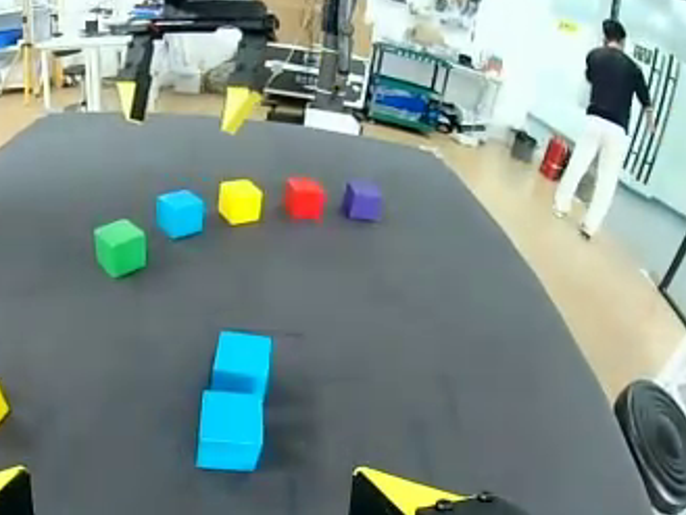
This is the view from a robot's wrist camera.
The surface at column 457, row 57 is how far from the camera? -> ~431.8 cm
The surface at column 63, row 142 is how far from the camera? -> ~49.6 cm
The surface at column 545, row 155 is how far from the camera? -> ~434.7 cm
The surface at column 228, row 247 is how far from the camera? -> ~36.9 cm
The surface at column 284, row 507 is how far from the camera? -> ~19.3 cm
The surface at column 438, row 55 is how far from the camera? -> ~422.4 cm
